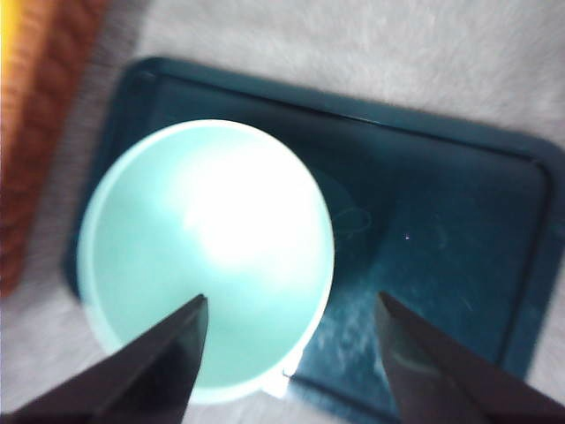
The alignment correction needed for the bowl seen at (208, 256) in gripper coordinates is 48mm to the left and 37mm down.
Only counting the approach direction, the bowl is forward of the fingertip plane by 103mm.
